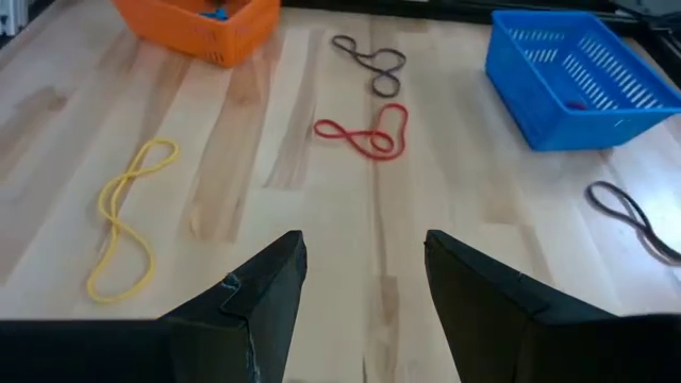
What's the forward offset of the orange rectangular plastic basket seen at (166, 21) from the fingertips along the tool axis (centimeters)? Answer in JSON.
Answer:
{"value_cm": 26.8}
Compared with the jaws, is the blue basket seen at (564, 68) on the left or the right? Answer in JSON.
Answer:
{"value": "right"}
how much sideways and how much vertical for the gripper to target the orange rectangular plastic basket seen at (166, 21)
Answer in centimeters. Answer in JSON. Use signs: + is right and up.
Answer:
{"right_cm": -17.6, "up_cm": 9.0}
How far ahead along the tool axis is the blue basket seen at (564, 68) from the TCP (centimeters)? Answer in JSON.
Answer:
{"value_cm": 30.7}
